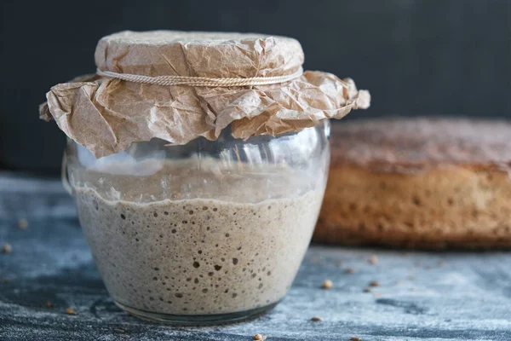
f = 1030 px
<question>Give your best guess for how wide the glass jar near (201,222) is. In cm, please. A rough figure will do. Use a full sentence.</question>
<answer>The true width of the glass jar near (201,222) is 11 cm.</answer>
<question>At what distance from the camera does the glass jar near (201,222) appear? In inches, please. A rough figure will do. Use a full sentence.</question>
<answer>From where the picture was taken, the glass jar near (201,222) is about 18 in away.</answer>
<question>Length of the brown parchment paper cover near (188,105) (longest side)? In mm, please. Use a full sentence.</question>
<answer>The object referred to as the brown parchment paper cover near (188,105) is roughly 142 mm long.</answer>
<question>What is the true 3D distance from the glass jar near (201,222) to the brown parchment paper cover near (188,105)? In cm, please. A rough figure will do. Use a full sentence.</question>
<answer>Measured in 3D, the distance from the glass jar near (201,222) to the brown parchment paper cover near (188,105) is 5 cm.</answer>
